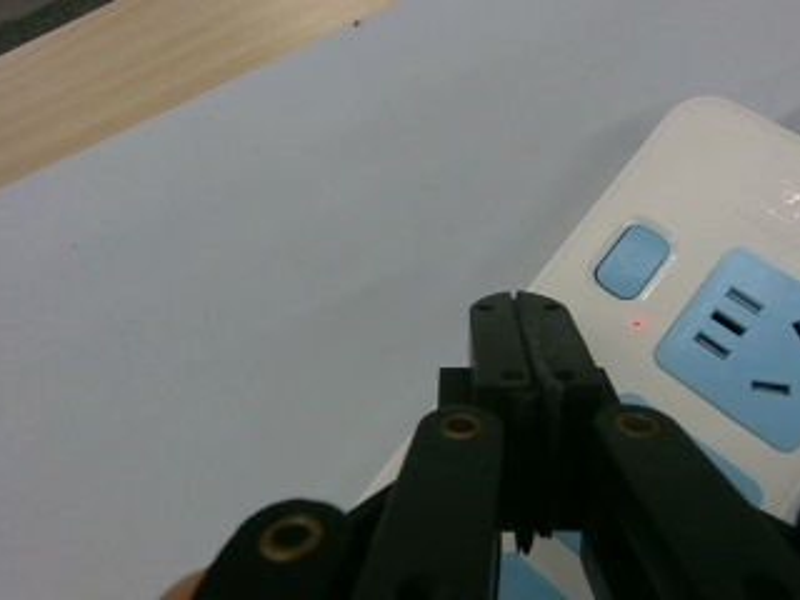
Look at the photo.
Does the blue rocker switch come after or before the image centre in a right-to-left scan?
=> Before.
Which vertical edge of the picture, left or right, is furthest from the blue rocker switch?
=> Left.
